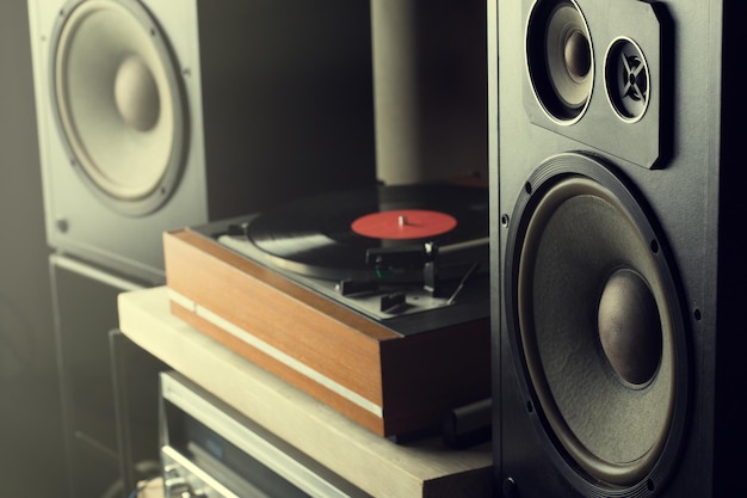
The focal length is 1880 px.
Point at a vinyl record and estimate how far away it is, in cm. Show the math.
Position in the image: (374, 210)
Opposite edges: (249, 239), (486, 215)
Span in the image = √((486 - 249)² + (239 - 215)²) = 238 px
True span ≈ 22.7 cm
Distance = focal length × true span / span in the image = 1880 × 22.7 / 238 = 179.3 cm
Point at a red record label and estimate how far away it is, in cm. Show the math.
Position in the image: (403, 225)
Opposite edges: (351, 226), (456, 222)
Span in the image = √((456 - 351)² + (226 - 222)²) = 105 px
True span ≈ 10.0 cm
Distance = focal length × true span / span in the image = 1880 × 10.0 / 105 = 179.0 cm
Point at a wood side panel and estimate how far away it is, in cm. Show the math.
Position in the image: (278, 312)
Opposite edges: (164, 245), (378, 369)
Span in the image = √((378 - 164)² + (369 - 245)²) = 247 px
True span ≈ 22.1 cm
Distance = focal length × true span / span in the image = 1880 × 22.1 / 247 = 168.2 cm
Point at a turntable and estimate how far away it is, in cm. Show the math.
Position in the image: (352, 299)
Opposite edges: (166, 265), (488, 323)
Span in the image = √((488 - 166)² + (323 - 265)²) = 327 px
True span ≈ 28.8 cm
Distance = focal length × true span / span in the image = 1880 × 28.8 / 327 = 165.6 cm
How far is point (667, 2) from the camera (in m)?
1.260
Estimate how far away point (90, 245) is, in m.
2.213
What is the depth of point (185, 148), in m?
1.999
